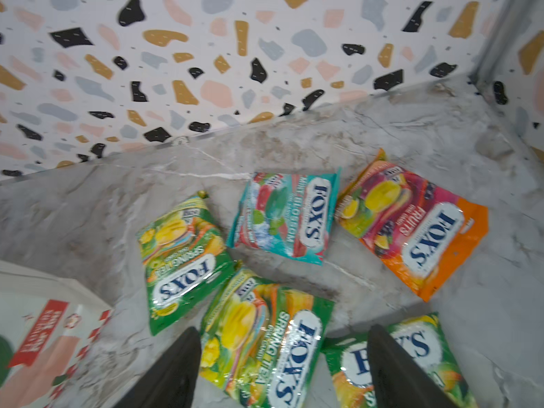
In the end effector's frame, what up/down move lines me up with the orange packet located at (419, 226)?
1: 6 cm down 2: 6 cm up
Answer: 1
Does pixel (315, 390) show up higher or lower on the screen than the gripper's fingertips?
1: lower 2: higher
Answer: 1
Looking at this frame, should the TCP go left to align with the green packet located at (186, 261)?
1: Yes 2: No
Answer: 1
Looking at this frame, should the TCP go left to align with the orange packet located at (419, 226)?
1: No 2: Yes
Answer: 1
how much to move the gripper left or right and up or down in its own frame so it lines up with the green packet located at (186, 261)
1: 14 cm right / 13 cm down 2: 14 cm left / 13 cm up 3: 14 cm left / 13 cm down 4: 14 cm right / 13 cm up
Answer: 3
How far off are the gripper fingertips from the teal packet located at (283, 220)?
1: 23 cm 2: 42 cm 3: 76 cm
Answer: 1
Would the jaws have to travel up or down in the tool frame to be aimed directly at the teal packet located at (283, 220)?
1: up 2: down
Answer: 2
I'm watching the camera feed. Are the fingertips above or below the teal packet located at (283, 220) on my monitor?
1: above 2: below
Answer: 2
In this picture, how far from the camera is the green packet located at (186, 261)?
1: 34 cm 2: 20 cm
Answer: 1
